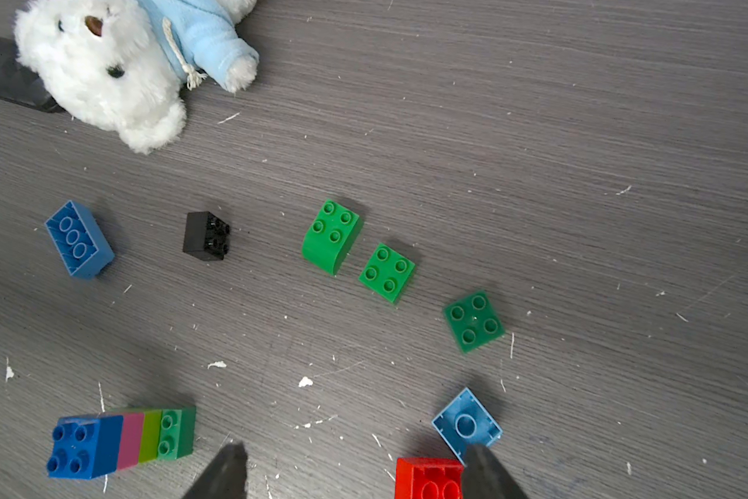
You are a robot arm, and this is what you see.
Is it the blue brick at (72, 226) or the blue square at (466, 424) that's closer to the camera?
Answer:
the blue square
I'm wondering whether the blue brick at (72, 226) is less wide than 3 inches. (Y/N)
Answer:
Y
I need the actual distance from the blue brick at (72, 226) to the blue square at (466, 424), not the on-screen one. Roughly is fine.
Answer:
about 14 inches
